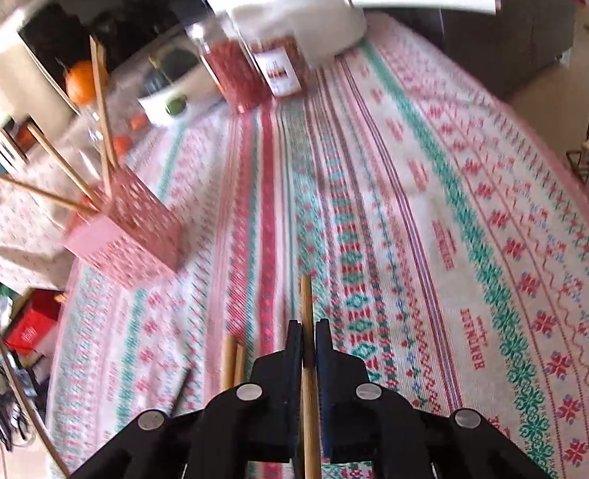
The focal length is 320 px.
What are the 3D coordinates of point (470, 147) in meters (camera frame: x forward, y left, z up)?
(0.252, -0.161, 0.087)

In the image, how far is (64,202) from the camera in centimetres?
25.6

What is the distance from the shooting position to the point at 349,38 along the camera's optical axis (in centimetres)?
41.0

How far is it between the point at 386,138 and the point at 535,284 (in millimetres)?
200

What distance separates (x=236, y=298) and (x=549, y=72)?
1168 mm

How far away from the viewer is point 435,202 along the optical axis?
23.4 cm

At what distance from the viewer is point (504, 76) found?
1.965 ft

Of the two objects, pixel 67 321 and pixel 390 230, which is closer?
pixel 390 230

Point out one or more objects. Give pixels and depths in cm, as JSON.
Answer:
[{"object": "patterned tablecloth", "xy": [469, 222], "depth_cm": 21.3}, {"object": "holder", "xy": [130, 238], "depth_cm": 25.1}]

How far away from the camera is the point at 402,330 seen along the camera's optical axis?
0.625ft

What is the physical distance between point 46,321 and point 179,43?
1.010 meters

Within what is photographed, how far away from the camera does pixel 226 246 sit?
0.976ft

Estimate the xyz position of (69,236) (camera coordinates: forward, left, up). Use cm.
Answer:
(25.0, 21.8, 0.6)

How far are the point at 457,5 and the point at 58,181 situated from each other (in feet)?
2.682

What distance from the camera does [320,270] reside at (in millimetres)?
243

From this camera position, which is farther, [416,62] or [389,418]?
[416,62]

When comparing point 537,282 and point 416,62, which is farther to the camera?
point 416,62

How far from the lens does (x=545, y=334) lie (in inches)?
5.64
